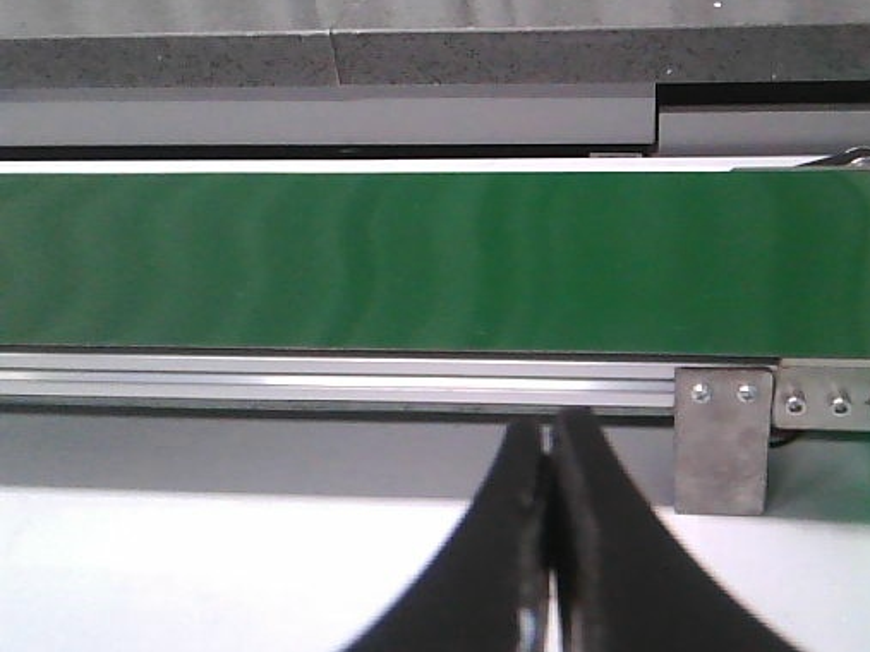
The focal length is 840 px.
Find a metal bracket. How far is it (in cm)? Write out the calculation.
Position in the image: (723, 404)
Edge pixels: (675, 440), (767, 440)
Size in pixels = 767 - 675 = 92 px
Actual size ~ 3.3 cm
Distance = focal length * actual size / size in pixels = 840 * 3.3 / 92 = 30.1 cm
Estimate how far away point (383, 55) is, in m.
0.579
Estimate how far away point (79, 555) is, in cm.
32.3
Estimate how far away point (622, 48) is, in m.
0.560
